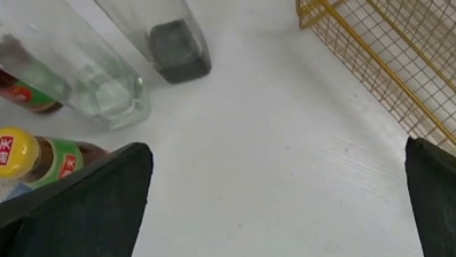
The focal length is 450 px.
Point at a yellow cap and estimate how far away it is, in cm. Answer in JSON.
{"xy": [9, 152], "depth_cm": 28.2}
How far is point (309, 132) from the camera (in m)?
0.470
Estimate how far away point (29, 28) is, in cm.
29.7
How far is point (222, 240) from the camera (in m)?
0.439
